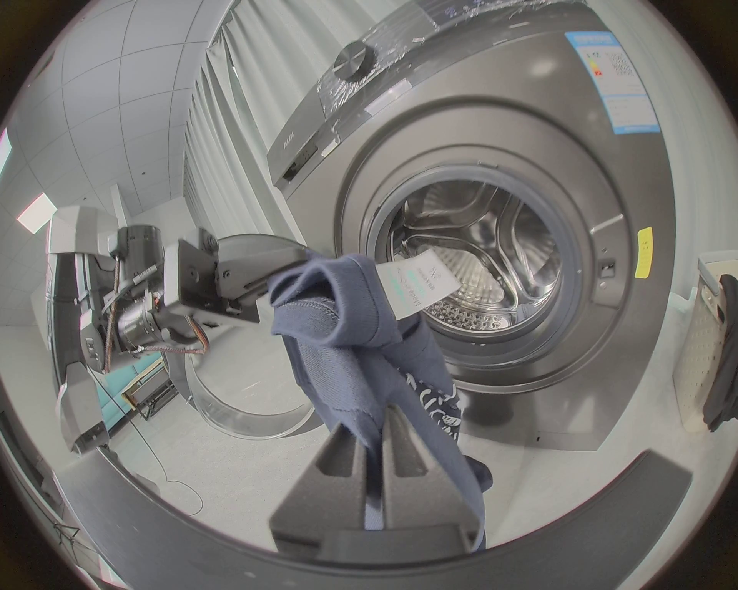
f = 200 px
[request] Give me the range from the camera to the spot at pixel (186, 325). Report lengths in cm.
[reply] About 12.5cm
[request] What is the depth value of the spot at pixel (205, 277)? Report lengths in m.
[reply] About 0.124m
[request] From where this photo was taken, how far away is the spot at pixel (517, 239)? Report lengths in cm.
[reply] About 41.9cm
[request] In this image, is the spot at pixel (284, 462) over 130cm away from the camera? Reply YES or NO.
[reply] NO
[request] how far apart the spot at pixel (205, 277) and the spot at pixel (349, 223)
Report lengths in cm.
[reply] About 26.2cm
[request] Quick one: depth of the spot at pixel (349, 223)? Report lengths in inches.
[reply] About 13.5in
